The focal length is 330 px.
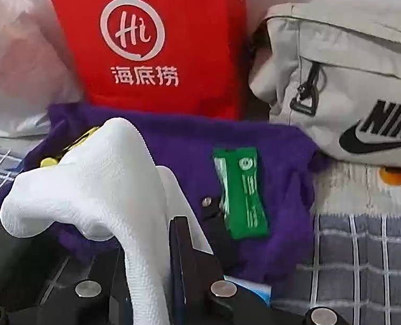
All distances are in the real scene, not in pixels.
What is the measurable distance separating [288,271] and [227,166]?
16.6cm

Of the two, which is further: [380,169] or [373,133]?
[380,169]

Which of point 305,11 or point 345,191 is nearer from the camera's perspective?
point 305,11

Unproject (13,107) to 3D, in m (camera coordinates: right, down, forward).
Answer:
(-0.274, -0.080, 0.419)

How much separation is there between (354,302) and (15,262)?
311 mm

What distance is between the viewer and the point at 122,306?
7.5 cm

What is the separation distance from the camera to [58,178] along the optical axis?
0.344 feet

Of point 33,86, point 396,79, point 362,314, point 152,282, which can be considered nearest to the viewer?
point 152,282

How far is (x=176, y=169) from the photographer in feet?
1.30

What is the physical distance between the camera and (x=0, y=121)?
43.9cm

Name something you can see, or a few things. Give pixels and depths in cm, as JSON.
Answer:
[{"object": "white sock", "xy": [96, 184], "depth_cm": 10.0}]

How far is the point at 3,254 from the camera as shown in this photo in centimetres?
25.7

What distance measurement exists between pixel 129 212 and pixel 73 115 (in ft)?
1.31

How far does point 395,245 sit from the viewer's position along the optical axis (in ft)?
0.96

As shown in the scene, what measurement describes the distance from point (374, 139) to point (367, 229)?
0.337 ft

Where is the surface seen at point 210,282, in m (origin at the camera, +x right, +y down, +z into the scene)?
(0.003, 0.033, 0.085)

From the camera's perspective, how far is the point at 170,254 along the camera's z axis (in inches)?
3.89

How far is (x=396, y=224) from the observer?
0.31m
